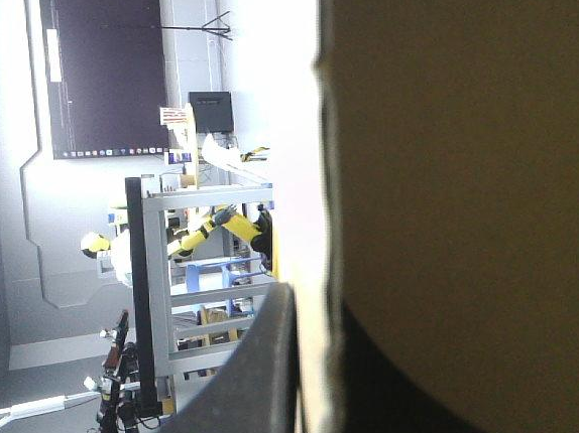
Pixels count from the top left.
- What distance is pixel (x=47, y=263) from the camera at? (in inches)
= 179.9
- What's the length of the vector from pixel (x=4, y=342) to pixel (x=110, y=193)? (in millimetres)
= 1576
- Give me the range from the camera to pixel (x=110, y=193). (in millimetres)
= 4609
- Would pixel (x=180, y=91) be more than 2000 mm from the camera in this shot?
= yes
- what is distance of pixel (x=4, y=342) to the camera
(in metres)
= 4.540
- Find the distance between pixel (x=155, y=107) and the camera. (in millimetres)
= 4600
